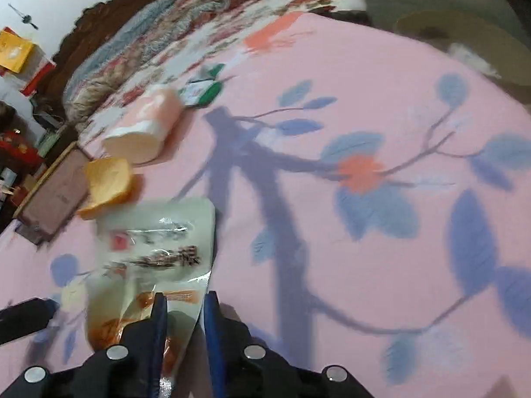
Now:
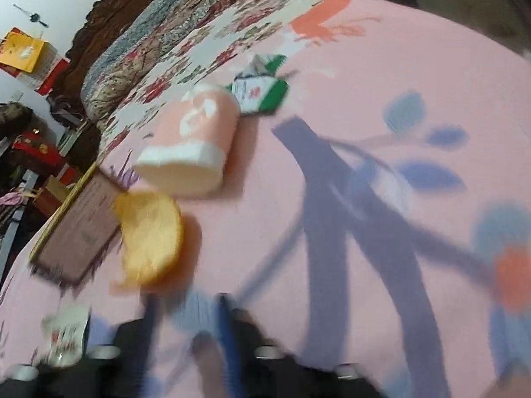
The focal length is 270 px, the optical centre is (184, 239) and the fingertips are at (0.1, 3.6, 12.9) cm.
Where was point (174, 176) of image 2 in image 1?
[131, 146]
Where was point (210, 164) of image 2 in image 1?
[153, 134]
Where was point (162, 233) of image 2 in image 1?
[118, 182]
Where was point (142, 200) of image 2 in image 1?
[106, 164]
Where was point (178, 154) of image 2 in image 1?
[133, 129]
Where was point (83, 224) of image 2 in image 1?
[60, 189]
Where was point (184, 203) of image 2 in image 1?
[136, 167]
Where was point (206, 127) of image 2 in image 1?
[154, 112]
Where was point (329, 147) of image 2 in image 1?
[237, 121]
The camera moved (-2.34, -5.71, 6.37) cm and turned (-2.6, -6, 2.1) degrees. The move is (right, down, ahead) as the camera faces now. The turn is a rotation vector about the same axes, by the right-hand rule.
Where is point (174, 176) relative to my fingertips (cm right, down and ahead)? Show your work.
Same point in image 1: (131, 146)
Lens distortion: too large to triangulate
Depth ~ 18.0 cm
Right of the camera = (x - centre x) * depth / focal length = (174 - 184) * 18.0 / 270 = -0.7 cm
Down from the camera = (y - centre y) * depth / focal length = (176 - 239) * 18.0 / 270 = -4.2 cm
Offset = (right, down, depth) - fingertips = (-0.7, -4.2, 18.0) - (0.1, 3.6, 12.9) = (-0.8, -7.8, 5.1) cm
If I closed now, would that point be between the fingertips? no
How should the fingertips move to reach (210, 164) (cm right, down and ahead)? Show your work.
Same point in image 1: (153, 134)
Lens distortion: too large to triangulate
Depth ~ 16.3 cm
Right of the camera ~ 1.6 cm
Down from the camera ~ -4.7 cm
Offset = (right, down, depth) - fingertips = (1.6, -4.7, 16.3) - (0.1, 3.6, 12.9) = (1.5, -8.3, 3.4) cm
If I closed now, would that point be between the fingertips? no
